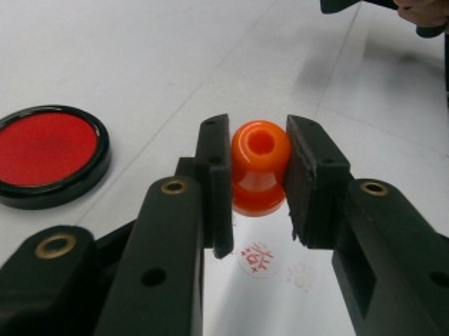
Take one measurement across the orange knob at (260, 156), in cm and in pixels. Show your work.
Actual size ~ 3.1 cm
Edges: (260, 120), (260, 215)
Size in pixels = 215 - 120 = 95 px
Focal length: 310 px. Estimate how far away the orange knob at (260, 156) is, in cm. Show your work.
Depth = focal length * actual size / size in pixels = 310 * 3.1 / 95 = 10.1 cm
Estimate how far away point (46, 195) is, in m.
0.15
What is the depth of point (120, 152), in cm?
19.2
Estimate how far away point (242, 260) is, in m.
0.16
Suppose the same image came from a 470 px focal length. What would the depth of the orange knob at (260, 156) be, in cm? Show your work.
Depth = focal length * actual size / size in pixels = 470 * 3.1 / 95 = 15.3 cm
